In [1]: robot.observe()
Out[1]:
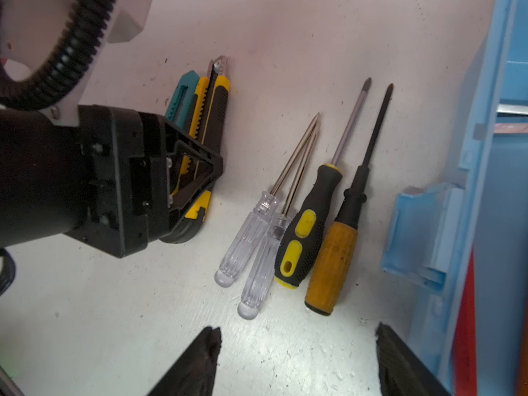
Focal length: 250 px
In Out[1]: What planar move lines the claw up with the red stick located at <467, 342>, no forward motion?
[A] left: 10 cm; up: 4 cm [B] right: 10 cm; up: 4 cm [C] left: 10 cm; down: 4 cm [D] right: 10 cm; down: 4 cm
[D]
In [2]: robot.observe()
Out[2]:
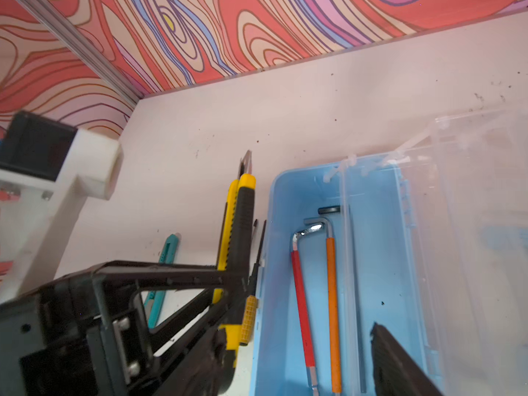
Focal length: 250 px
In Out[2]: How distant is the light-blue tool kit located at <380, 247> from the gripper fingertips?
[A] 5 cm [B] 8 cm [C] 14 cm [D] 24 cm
[D]
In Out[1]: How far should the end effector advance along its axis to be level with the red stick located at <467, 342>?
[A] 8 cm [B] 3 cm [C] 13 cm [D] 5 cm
[B]
